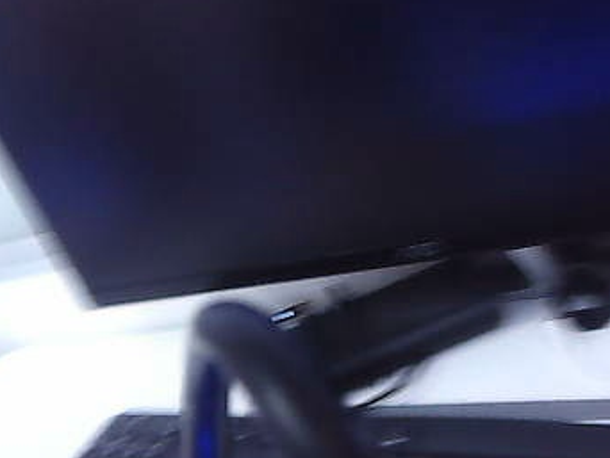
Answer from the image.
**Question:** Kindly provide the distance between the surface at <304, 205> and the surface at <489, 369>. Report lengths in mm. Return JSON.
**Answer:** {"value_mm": 148}

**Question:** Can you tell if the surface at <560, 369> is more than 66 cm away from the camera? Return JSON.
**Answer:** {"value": false}

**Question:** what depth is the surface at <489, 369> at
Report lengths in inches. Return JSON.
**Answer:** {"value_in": 19.2}

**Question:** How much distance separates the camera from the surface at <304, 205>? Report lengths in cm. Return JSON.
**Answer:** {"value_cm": 47.4}

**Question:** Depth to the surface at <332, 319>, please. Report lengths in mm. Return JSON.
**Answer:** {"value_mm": 553}

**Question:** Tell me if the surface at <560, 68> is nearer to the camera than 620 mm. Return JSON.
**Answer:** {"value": true}

